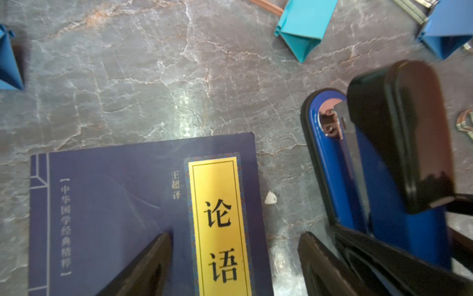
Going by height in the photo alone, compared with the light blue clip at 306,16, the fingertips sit lower.
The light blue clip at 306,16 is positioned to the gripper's right.
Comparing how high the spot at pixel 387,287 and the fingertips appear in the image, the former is lower.
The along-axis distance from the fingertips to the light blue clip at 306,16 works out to 7.6 cm.
